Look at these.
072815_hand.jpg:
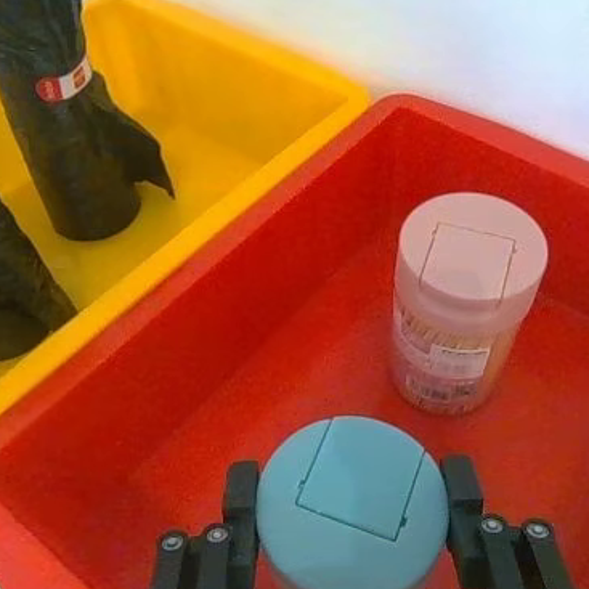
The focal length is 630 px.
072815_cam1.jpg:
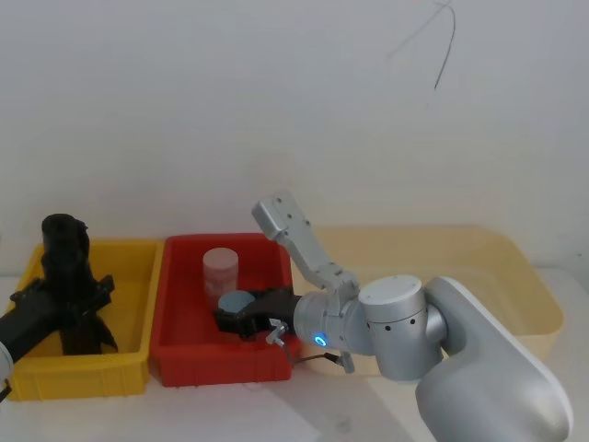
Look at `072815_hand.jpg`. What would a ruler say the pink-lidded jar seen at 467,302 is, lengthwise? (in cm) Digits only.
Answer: 8.5
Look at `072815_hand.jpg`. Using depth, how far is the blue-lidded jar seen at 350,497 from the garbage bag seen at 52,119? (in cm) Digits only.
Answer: 21.3
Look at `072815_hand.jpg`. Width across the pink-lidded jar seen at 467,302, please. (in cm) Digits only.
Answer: 4.6
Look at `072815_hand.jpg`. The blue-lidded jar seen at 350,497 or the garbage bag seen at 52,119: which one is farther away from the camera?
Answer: garbage bag
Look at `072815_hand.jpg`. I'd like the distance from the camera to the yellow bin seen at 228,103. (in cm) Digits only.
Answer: 33.7
